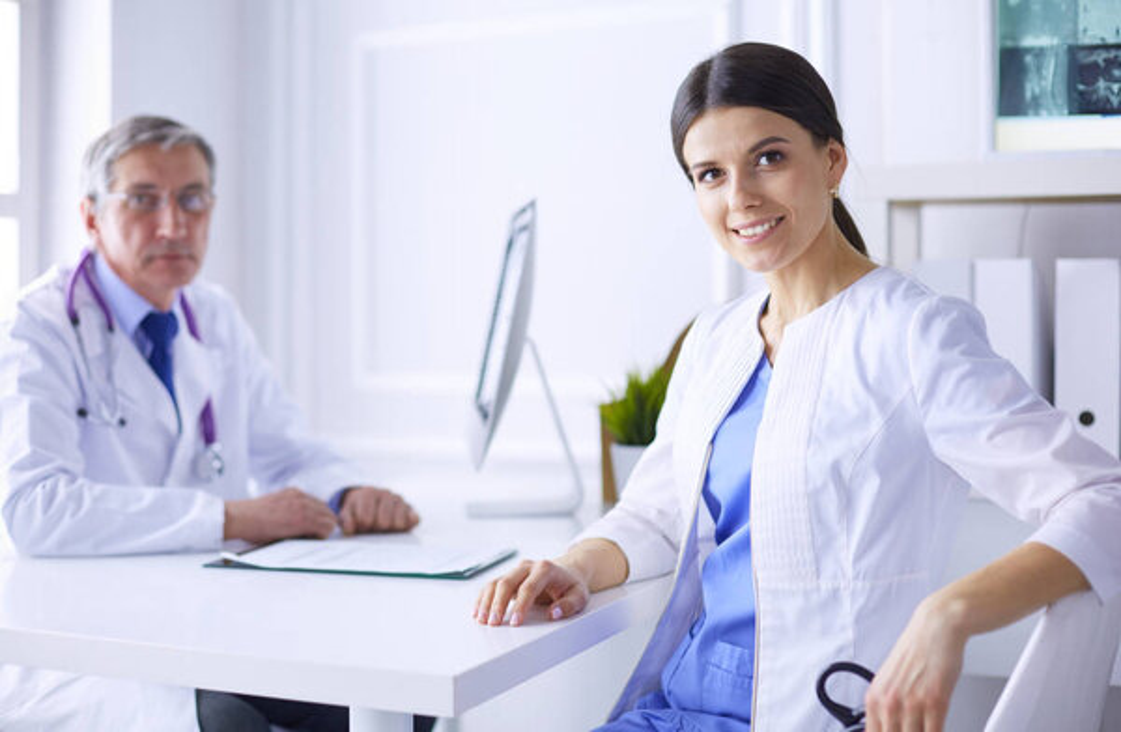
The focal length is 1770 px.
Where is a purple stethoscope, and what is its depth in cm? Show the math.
Position in the image: (113, 411)
Edge pixels: (70, 277), (217, 477)
Size in the image = sqrt((217 - 70)**2 + (477 - 277)**2) = 248 px
Actual size ~ 37.3 cm
Distance = focal length * actual size / size in the image = 1770 * 37.3 / 248 = 266.2 cm
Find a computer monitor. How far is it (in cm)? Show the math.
Position in the image: (509, 363)
Edge pixels: (512, 217), (516, 512)
Size in the image = sqrt((516 - 512)**2 + (512 - 217)**2) = 295 px
Actual size ~ 44.5 cm
Distance = focal length * actual size / size in the image = 1770 * 44.5 / 295 = 267.0 cm
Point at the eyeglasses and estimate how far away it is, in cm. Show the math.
Position in the image: (163, 198)
Edge pixels: (105, 197), (213, 200)
Size in the image = sqrt((213 - 105)**2 + (200 - 197)**2) = 108 px
Actual size ~ 16.7 cm
Distance = focal length * actual size / size in the image = 1770 * 16.7 / 108 = 273.7 cm
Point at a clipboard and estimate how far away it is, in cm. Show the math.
Position in the image: (365, 557)
Edge pixels: (204, 564), (514, 553)
Size in the image = sqrt((514 - 204)**2 + (564 - 553)**2) = 310 px
Actual size ~ 40.4 cm
Distance = focal length * actual size / size in the image = 1770 * 40.4 / 310 = 230.7 cm
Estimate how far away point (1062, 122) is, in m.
2.645
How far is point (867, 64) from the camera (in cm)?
296.7
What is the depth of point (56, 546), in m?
2.336
